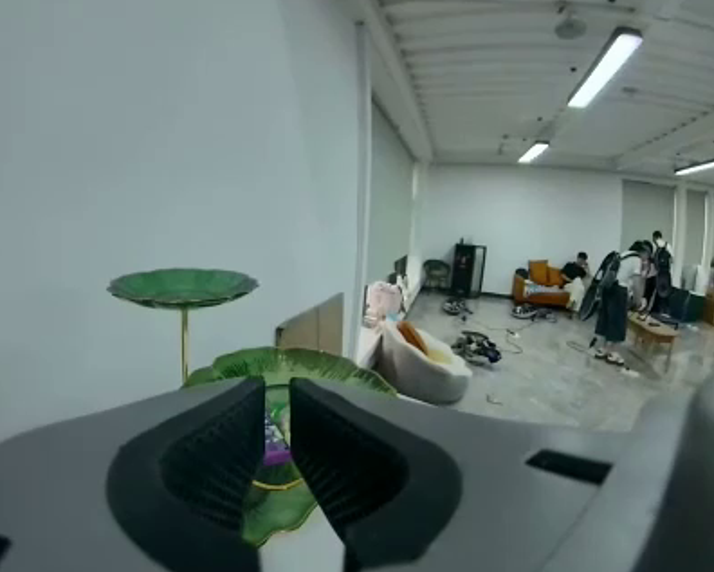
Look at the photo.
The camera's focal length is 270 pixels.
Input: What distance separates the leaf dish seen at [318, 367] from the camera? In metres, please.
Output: It's 0.326 metres away.
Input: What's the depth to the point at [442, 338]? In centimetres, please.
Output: I'd estimate 350.0 centimetres.
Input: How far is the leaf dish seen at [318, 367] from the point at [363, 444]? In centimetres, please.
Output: That's roughly 26.0 centimetres.
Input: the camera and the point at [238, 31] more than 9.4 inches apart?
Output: yes
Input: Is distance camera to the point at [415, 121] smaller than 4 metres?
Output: yes
